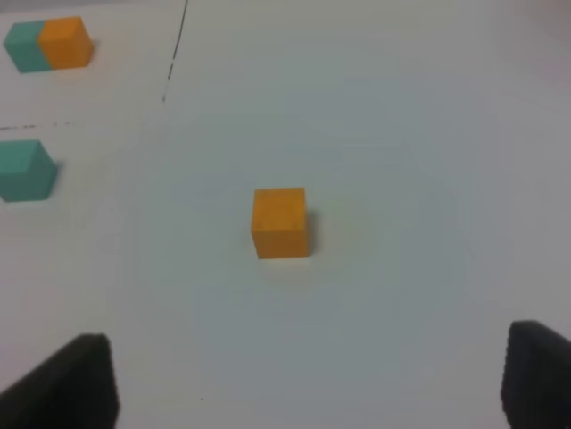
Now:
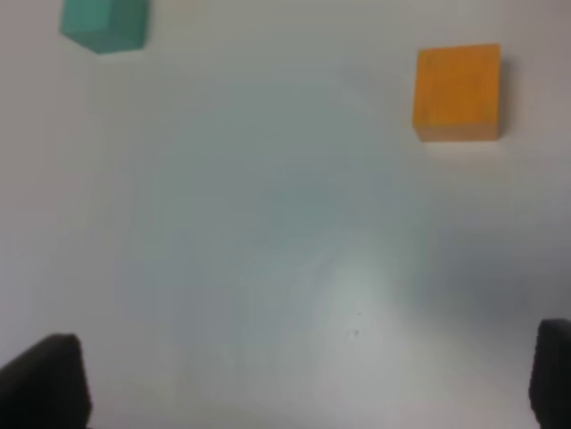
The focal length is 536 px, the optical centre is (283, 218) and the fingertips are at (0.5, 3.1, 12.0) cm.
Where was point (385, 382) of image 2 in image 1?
out of view
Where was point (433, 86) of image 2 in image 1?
[264, 209]
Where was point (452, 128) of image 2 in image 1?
[276, 236]
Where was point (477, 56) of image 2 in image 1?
[291, 194]
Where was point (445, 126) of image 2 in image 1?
[272, 233]
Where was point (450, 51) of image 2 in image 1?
[274, 191]
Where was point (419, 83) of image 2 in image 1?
[255, 207]
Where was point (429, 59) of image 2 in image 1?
[261, 195]
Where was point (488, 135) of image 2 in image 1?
[301, 251]
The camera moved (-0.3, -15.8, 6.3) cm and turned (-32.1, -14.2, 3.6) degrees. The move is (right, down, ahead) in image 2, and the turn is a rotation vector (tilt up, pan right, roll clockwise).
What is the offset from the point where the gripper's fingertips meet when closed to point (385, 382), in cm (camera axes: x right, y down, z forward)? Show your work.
Same point in image 1: out of view, so can't triangulate
Estimated depth ≈ 30.3 cm
Right of the camera = (x − centre x) × depth ÷ focal length = (385 − 283) × 30.3 ÷ 536 = 5.8 cm
Down from the camera = (y − centre y) × depth ÷ focal length = (382 − 218) × 30.3 ÷ 536 = 9.3 cm
Offset = (right, down, depth) − fingertips = (5.8, 9.3, 30.3) − (0.5, 3.1, 12.0) = (5.3, 6.2, 18.3) cm
Would the fingertips close on that exact spot? no
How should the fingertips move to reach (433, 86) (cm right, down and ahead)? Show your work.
Same point in image 1: (264, 209)
Lens distortion: small
With the camera's turn undone = (264, 209) rotated by (32.1, 14.2, -3.6) degrees = (400, -141)
Shift in y = -141 − 86 = -227 px
Pixels from centre = -141 − 218 = -359 px
Depth = (focal length × move down − pixels from centre × move ahead) ÷ shift = (536 × (-15.8) − (-359) × 6.3) ÷ (-227) = (-8468.8 − (-2261.7)) ÷ (-227) = -6207.1 ÷ (-227) = 27.3 cm
Right of the camera = (x − centre x) × depth ÷ focal length = (433 − 283) × 27.3 ÷ 536 = 7.6 cm
Down from the camera = (y − centre y) × depth ÷ focal length = (86 − 218) × 27.3 ÷ 536 = -6.7 cm
Offset = (right, down, depth) − fingertips = (7.6, -6.7, 27.3) − (0.5, 3.1, 12.0) = (7.1, -9.8, 15.3) cm
Would the fingertips close on that exact spot? no
